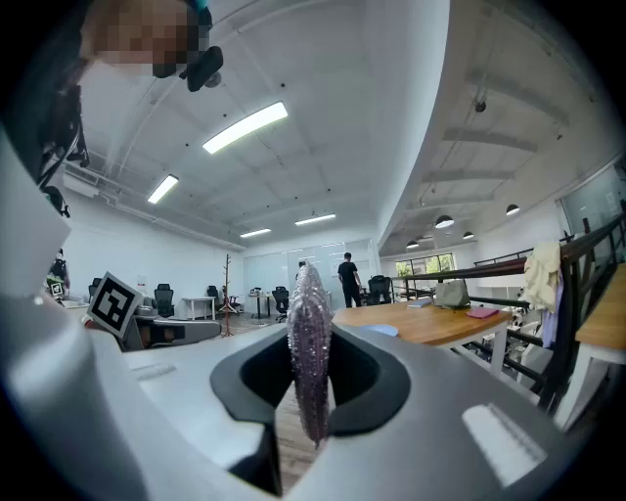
The depth at the point at (376, 210) is four hundred six centimetres.
Taking depth into account, the point at (368, 143) and the point at (427, 187) are two hundred thirty centimetres apart.
The camera sees the point at (368, 143) at a depth of two hundred sixty-four centimetres.
The estimated distance from the point at (411, 161) to the point at (180, 240) is five hundred sixty-seven centimetres.
The point at (406, 154) appears at a camera distance of one hundred thirty-seven centimetres.
Checking the point at (354, 141) against the point at (427, 187), the one with less depth is the point at (354, 141).
From the viewpoint of this photo, the point at (411, 161) is one hundred thirty-one centimetres away.
